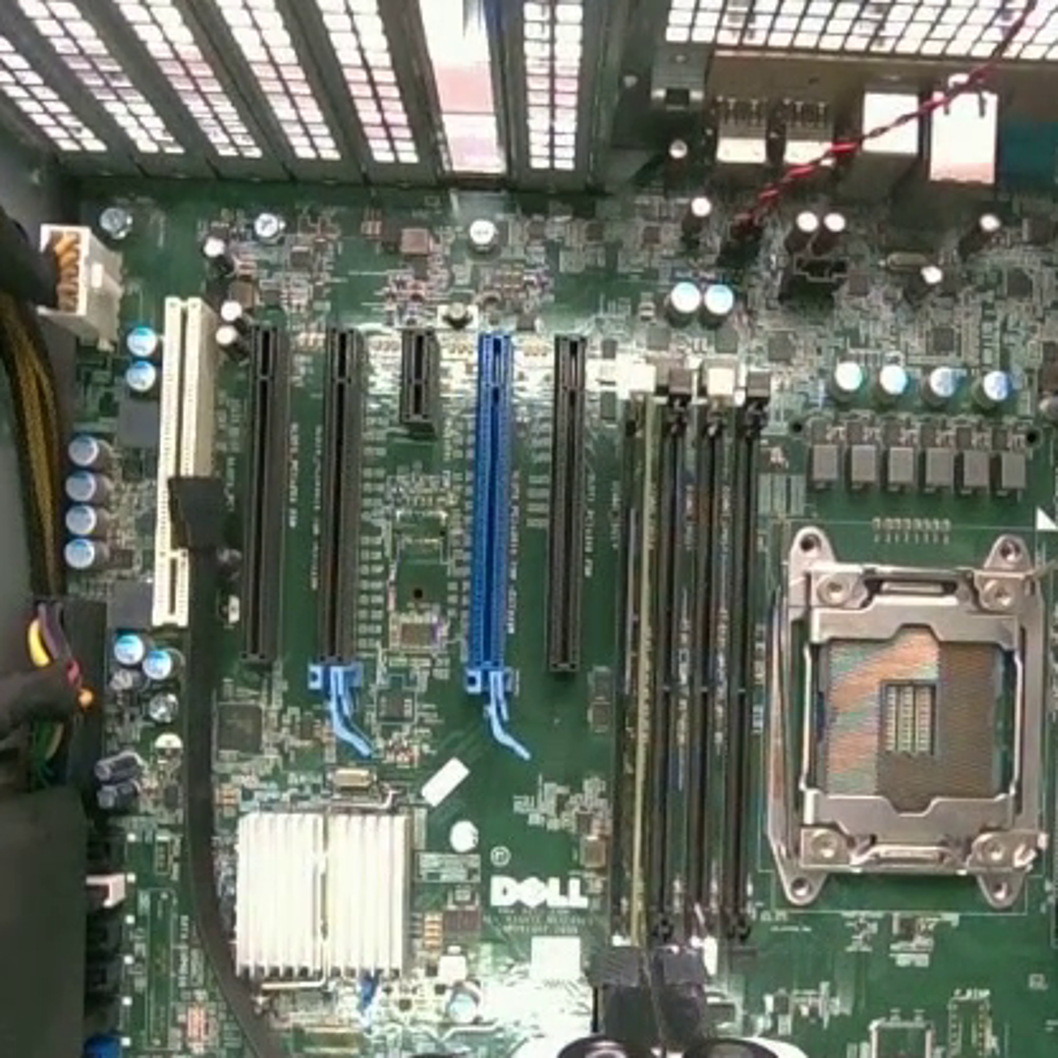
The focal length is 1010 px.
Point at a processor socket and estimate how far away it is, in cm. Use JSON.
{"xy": [904, 680], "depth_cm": 27.4}
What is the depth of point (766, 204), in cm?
25.4
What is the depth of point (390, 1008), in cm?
27.0
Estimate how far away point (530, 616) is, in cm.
27.4
